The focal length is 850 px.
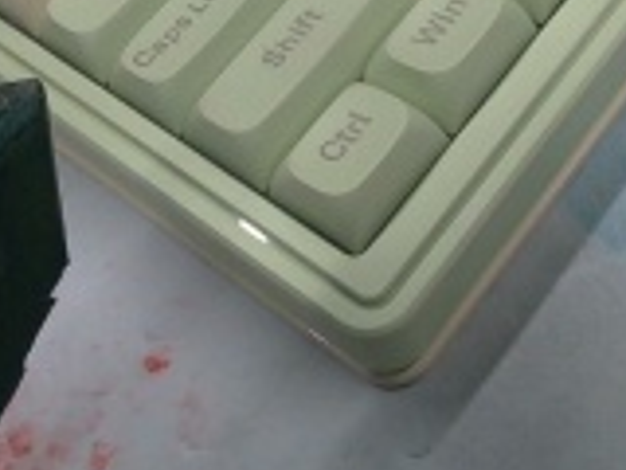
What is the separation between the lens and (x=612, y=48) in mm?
128

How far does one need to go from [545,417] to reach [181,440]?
0.190 ft

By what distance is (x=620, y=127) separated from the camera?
0.14 m

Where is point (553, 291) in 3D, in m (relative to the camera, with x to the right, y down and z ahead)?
(0.038, 0.009, 0.134)

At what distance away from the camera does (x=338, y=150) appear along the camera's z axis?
12.1 centimetres

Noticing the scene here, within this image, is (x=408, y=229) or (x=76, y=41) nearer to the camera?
(x=408, y=229)

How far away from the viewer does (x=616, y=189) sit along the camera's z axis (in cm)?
13.8

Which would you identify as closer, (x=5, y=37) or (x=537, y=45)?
(x=537, y=45)

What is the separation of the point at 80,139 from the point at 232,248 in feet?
0.13

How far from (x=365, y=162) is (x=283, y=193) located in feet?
0.05

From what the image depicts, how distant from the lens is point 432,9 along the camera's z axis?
12.8 cm

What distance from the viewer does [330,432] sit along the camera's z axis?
0.13m

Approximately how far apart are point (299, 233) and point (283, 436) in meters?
0.03

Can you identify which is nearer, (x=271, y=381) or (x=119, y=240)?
(x=271, y=381)

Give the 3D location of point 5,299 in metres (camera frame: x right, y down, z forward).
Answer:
(-0.032, 0.007, 0.089)

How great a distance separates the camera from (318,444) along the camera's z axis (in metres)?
0.13

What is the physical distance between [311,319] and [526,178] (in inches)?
1.51

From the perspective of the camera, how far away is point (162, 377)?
14.6 cm

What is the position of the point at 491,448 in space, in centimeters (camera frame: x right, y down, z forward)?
(2.6, 3.1, 12.7)

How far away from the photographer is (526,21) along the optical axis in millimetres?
128

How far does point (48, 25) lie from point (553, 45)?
85 mm
